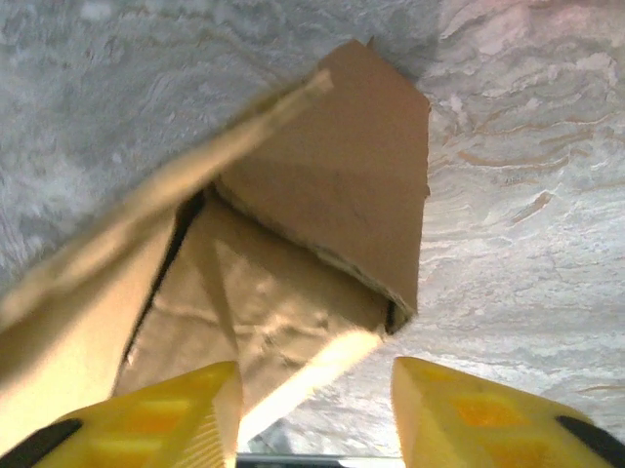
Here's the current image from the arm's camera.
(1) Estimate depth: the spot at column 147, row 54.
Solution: about 27.1 centimetres
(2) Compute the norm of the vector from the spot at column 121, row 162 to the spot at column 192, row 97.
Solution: about 11.0 centimetres
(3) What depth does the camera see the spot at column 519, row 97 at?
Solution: about 18.9 centimetres
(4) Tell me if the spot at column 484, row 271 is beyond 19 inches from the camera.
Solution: no
